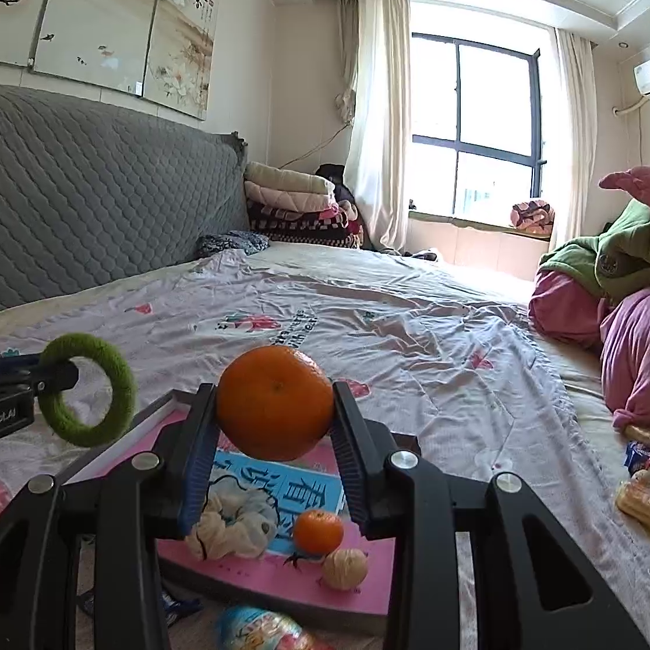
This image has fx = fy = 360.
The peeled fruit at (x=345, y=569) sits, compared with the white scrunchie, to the right in the photo.
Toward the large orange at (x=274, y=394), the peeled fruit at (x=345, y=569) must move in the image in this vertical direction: up.
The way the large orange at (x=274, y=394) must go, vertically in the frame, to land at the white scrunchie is down.
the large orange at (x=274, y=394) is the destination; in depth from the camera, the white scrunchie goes closer
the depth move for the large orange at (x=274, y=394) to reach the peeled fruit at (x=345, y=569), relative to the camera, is farther
